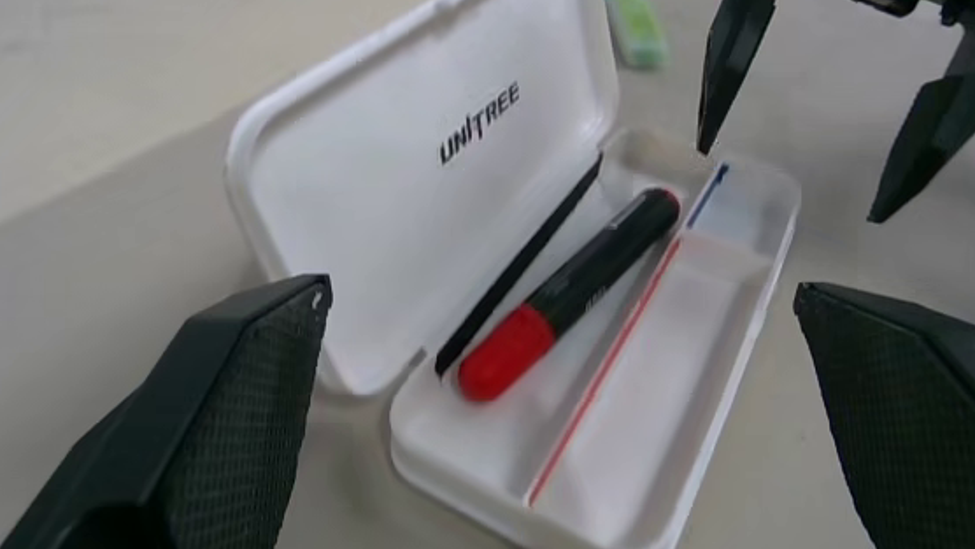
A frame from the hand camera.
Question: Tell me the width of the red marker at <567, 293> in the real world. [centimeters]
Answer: 1.4 centimeters

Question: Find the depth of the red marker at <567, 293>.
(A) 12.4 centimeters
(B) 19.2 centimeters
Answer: (B) 19.2 centimeters

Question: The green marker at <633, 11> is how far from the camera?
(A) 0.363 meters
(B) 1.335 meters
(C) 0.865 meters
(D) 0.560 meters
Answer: (A) 0.363 meters

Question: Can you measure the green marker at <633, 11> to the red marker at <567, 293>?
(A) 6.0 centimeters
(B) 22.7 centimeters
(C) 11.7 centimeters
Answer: (B) 22.7 centimeters

